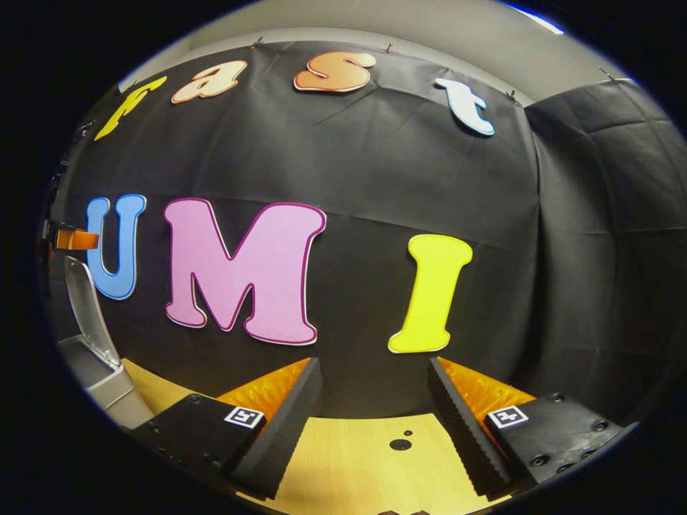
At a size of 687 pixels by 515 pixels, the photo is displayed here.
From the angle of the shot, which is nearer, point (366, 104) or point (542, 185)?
point (366, 104)

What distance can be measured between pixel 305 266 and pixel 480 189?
43.6 centimetres

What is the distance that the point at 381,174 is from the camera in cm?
41.1

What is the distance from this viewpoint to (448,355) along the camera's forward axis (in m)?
0.467

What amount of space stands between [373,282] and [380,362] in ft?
0.694

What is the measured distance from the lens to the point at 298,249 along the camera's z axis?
1.304 feet

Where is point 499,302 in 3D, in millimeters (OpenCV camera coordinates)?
(394, 130, 471)

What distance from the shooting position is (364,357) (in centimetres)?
44.4

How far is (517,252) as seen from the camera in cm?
47.1

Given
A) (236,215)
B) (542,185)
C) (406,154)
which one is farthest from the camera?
(542,185)

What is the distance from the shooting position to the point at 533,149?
19.57 inches

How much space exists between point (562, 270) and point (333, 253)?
0.614m

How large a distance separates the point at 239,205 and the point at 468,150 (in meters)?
0.526

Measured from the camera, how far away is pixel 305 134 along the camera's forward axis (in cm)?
39.3

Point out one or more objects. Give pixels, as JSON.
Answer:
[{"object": "bin", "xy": [96, 373]}]

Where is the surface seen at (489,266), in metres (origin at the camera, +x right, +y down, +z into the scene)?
(0.342, 0.022, 0.458)

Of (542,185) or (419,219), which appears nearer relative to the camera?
(419,219)

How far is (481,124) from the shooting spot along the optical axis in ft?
1.447
